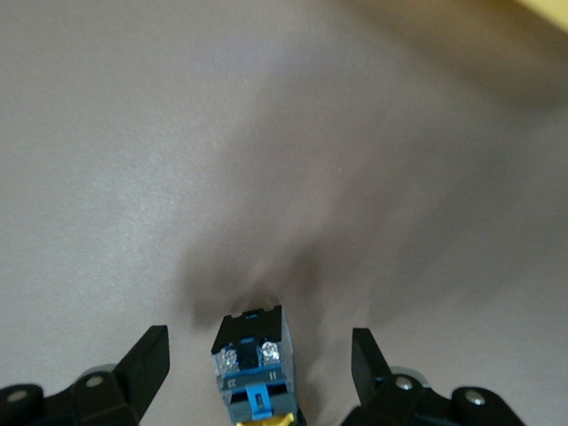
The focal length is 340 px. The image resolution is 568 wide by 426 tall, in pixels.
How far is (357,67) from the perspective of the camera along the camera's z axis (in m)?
0.152

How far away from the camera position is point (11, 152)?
0.522ft

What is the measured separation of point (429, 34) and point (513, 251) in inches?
4.28

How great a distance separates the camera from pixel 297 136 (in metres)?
0.157

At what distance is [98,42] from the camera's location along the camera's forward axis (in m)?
0.151

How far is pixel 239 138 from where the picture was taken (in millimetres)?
158

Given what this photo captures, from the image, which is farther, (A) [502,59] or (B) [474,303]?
(B) [474,303]

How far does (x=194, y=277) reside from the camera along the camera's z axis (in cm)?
16.8

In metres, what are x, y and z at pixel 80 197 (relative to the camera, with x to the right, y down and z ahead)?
(-0.098, -0.008, 0.162)

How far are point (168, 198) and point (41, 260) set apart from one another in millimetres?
72

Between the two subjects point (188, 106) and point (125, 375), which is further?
point (188, 106)

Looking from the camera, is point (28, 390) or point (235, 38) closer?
point (28, 390)

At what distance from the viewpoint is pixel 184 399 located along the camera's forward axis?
0.589ft

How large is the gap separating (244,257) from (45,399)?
90 millimetres

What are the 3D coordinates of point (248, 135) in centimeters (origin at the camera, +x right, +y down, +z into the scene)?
(-1.7, -3.6, 15.7)

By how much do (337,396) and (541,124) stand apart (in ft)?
0.537

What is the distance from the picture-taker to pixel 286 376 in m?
0.141

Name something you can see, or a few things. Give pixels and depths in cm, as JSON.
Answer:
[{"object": "yellow-capped button", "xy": [253, 368], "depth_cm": 14.0}]
